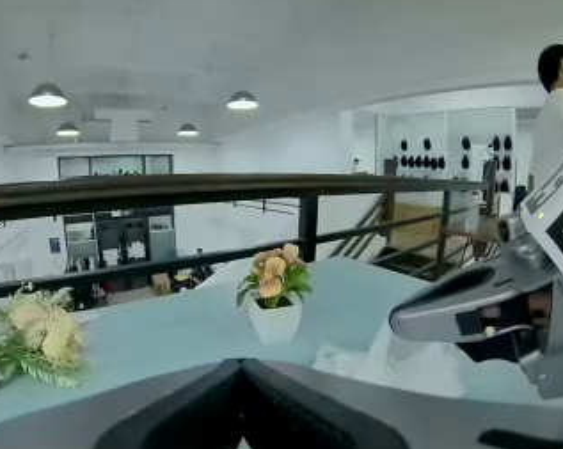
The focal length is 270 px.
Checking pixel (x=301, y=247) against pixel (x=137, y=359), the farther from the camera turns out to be pixel (x=301, y=247).
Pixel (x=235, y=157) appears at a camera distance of 19.2 feet.
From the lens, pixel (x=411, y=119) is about 15.0 feet away.
